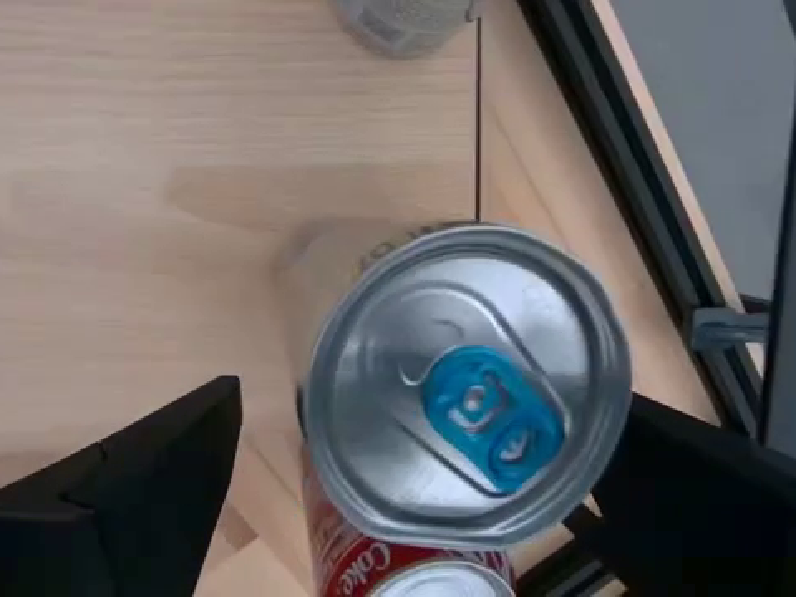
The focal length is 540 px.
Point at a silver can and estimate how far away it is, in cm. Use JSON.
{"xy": [460, 349], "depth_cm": 8.3}
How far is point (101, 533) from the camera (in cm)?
6.1
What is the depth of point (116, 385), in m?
0.21
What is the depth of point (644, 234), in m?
0.27
